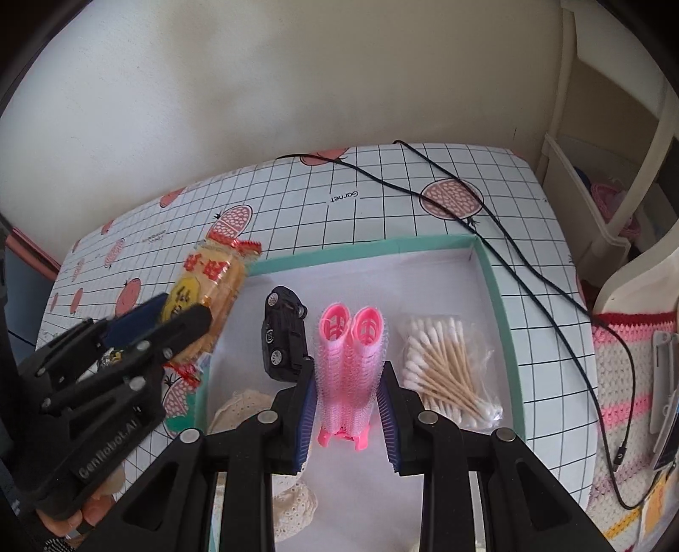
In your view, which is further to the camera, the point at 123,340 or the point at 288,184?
the point at 288,184

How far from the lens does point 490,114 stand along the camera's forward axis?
10.77 inches

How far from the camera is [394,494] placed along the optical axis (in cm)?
14.0

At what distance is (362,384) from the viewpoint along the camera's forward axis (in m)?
0.101

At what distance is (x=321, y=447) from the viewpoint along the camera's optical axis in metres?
0.165

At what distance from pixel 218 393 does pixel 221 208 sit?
9.53 inches

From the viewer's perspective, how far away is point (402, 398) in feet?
0.289

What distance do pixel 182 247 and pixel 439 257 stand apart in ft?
1.023

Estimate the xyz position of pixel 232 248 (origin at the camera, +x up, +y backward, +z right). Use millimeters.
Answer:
(32, -150, -70)

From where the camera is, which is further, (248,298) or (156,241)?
(156,241)

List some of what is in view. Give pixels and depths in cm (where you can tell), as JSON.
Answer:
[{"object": "black toy car", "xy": [284, 340], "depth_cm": 17.3}, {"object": "cream lace cloth", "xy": [255, 404]}, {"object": "crocheted mat", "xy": [628, 382]}, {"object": "black cable", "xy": [521, 256]}]

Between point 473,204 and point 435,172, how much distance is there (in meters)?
0.061

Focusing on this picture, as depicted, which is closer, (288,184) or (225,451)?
(225,451)

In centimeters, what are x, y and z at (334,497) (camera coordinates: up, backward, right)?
(-14.0, -14.6, -0.7)

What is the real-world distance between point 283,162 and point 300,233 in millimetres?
144

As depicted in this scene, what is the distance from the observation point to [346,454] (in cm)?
15.9

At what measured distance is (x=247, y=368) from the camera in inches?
7.96

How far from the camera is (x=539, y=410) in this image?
0.142 m
